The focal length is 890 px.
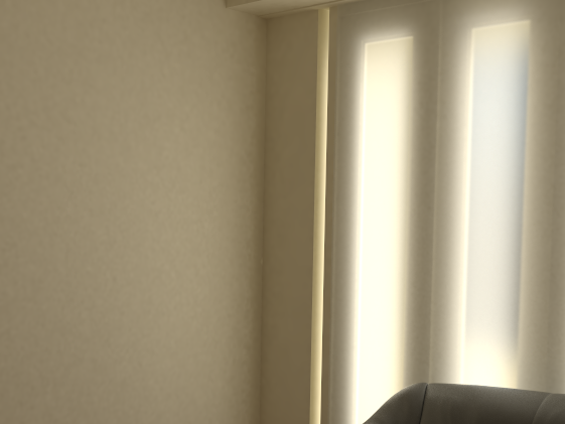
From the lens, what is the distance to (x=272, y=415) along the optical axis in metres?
4.67

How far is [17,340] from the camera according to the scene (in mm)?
3632

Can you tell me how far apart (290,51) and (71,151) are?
136cm

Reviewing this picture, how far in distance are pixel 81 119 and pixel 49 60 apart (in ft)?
0.91

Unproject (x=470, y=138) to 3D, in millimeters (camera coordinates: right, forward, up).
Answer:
(806, 3909, 312)

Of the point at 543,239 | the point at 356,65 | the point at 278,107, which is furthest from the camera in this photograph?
the point at 278,107

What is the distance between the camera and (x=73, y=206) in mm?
3839

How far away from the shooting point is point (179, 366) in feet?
14.1

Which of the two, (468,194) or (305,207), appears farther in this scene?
(305,207)

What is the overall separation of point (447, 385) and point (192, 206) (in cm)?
150

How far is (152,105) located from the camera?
4169 mm

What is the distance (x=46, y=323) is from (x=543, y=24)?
7.83 ft

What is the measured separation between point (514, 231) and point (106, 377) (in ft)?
6.21

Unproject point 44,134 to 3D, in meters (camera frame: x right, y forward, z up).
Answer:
(-1.00, 3.73, 0.32)

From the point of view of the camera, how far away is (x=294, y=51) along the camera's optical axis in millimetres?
4613

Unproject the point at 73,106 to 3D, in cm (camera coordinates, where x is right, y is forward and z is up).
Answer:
(-90, 384, 45)

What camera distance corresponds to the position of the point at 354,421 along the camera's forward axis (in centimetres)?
429

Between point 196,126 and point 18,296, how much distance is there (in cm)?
126

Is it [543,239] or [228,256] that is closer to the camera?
[543,239]

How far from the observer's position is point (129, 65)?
4.07m

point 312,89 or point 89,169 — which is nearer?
point 89,169

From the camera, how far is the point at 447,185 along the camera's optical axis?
398 centimetres

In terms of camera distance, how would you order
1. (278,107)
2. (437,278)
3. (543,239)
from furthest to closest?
(278,107)
(437,278)
(543,239)
